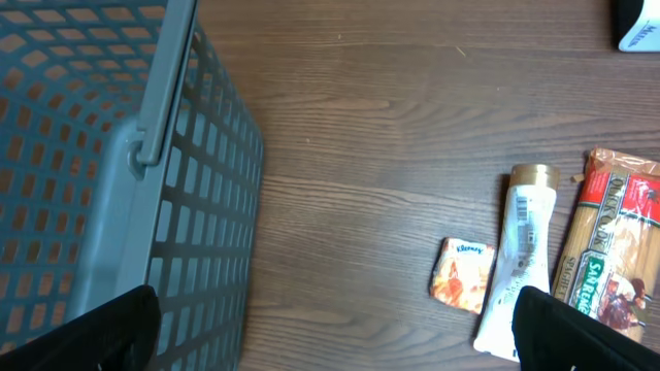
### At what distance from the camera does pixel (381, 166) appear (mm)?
About 439 mm from the camera.

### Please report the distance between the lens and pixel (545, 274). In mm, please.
Depth: 338 mm.

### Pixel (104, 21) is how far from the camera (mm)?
The camera is 302 mm from pixel (104, 21).

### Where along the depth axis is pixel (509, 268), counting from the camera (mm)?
356 mm or so.

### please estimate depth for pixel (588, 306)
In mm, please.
I'd say 342 mm.

